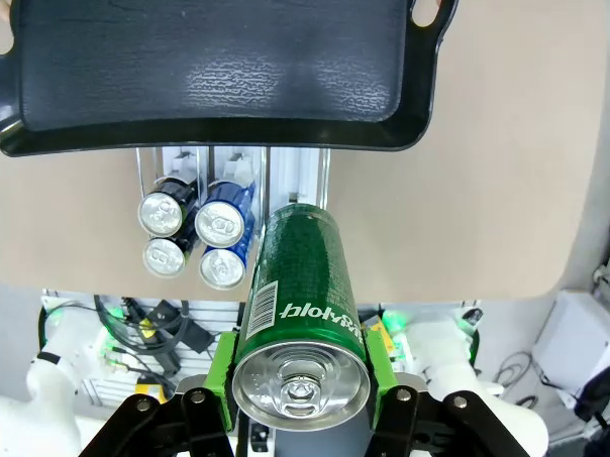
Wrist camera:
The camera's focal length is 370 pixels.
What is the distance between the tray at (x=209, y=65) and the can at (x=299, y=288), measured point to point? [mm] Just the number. 225
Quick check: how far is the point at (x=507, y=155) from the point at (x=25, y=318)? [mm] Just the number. 2407
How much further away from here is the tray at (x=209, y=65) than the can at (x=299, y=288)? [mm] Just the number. 139
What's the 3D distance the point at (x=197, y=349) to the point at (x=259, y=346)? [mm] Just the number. 753
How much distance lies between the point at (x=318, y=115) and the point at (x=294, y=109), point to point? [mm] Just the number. 21
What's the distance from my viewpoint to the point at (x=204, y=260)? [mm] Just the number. 390
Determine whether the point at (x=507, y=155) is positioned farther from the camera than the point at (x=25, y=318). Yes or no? no
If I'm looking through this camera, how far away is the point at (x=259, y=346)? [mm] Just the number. 112
